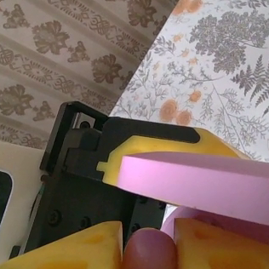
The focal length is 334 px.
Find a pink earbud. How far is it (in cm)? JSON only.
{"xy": [148, 262], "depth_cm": 7.5}
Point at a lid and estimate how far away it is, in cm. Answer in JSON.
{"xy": [253, 190], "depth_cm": 5.7}
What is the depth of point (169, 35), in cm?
62.5
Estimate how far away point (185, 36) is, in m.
0.592
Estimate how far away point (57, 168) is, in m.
0.137
